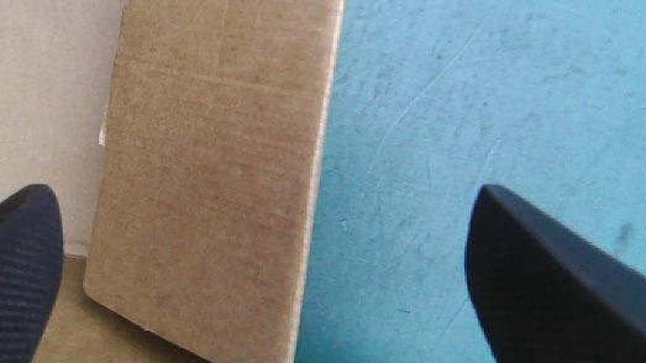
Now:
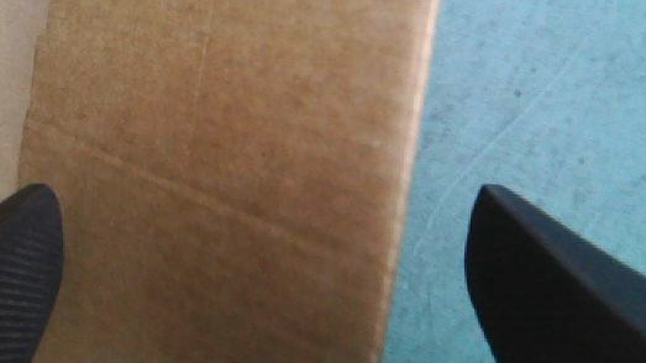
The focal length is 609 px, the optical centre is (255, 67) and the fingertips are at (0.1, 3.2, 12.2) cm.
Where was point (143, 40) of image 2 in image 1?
out of view
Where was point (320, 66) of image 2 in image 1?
out of view
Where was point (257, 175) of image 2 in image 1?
[257, 60]
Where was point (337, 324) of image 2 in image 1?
[299, 123]
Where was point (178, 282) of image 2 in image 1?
[212, 131]
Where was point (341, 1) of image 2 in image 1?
out of view
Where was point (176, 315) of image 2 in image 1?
[211, 150]
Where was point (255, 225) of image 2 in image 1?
[256, 88]
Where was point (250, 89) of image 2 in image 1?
[253, 13]
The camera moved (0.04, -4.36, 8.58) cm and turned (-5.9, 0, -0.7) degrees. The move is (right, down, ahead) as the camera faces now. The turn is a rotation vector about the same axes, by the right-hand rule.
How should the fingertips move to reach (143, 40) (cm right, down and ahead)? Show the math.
Match in image 1: out of view, so can't triangulate
Depth ≈ 13.5 cm
Right of the camera = (x - centre x) * depth / focal length = (143 - 255) * 13.5 / 609 = -2.5 cm
Down from the camera = (y - centre y) * depth / focal length = (40 - 67) * 13.5 / 609 = -0.6 cm
Offset = (right, down, depth) - fingertips = (-2.5, -0.6, 13.5) - (0.1, 3.2, 12.2) = (-2.6, -3.8, 1.3) cm
Between the fingers? no
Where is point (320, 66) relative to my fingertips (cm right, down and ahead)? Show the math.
Match in image 1: out of view, so can't triangulate
Depth ≈ 10.8 cm
Right of the camera = (x - centre x) * depth / focal length = (320 - 255) * 10.8 / 609 = 1.2 cm
Down from the camera = (y - centre y) * depth / focal length = (66 - 67) * 10.8 / 609 = 0.0 cm
Offset = (right, down, depth) - fingertips = (1.2, 0.0, 10.8) - (0.1, 3.2, 12.2) = (1.1, -3.2, -1.4) cm
Between the fingers? no
